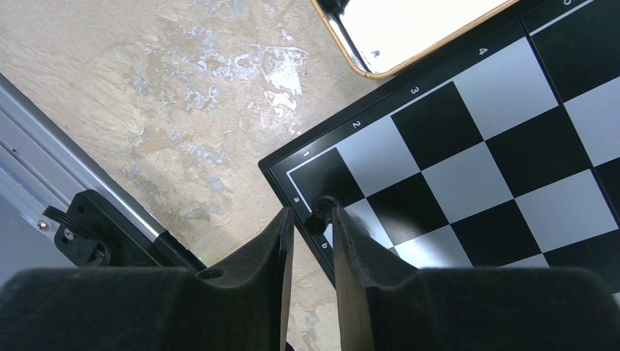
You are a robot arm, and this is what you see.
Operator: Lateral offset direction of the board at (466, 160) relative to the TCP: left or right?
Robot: Right.
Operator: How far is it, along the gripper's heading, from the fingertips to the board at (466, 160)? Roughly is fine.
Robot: 20 millimetres.
